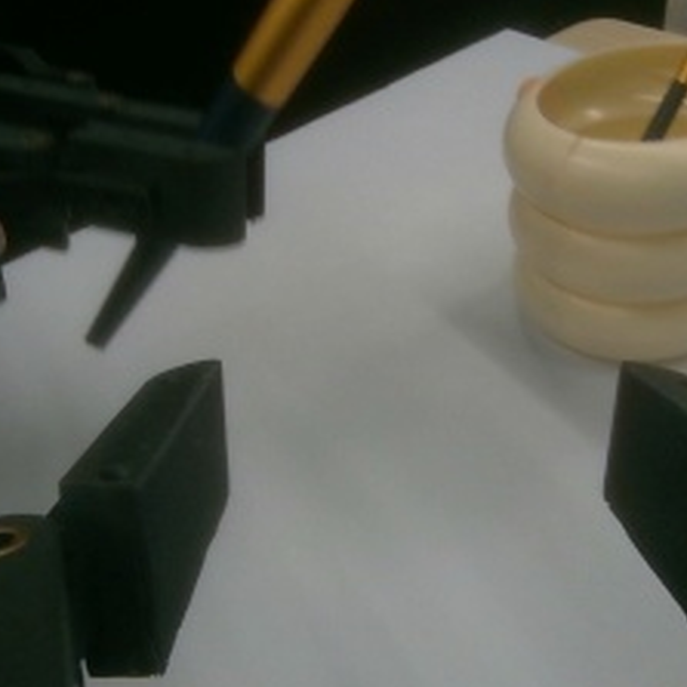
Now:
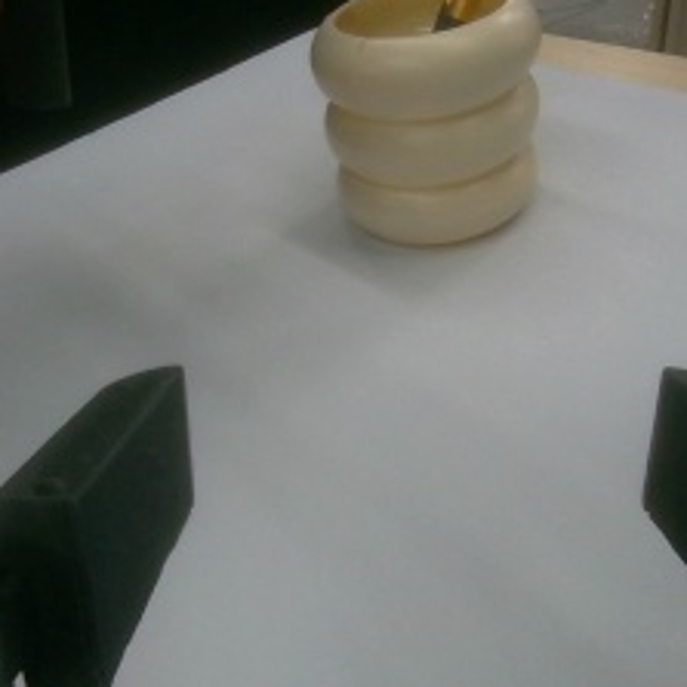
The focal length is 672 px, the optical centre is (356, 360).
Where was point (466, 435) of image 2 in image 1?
[649, 647]
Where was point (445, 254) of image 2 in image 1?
hidden
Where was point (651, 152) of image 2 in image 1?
out of view
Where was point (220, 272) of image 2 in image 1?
[370, 356]
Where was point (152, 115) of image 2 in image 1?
[309, 137]
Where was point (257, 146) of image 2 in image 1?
[418, 190]
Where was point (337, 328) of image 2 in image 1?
[498, 456]
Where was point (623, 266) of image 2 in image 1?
out of view
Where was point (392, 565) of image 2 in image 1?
out of view
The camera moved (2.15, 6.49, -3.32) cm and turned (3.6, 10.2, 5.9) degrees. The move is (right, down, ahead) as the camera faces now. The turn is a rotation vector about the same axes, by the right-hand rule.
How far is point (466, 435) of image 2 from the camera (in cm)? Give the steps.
Match in image 1: (649, 647)
Lens distortion: small
Corrected for the turn = (649, 647) rotated by (-3.6, -10.2, -5.9) degrees = (550, 654)
Parallax in y = 654 - 435 = 219 px
Pixels from centre = 654 - 360 = 294 px
Depth = (focal length * move down - pixels from centre * move ahead) / parallax = (672 * 6.49 - 294 * (-3.32)) / 219 = (4361.28 - (-976.08)) / 219 = 5337.36 / 219 = 24.4 cm
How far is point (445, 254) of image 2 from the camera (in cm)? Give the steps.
Match in image 1: hidden, so can't triangulate
Estimated depth: about 32.6 cm
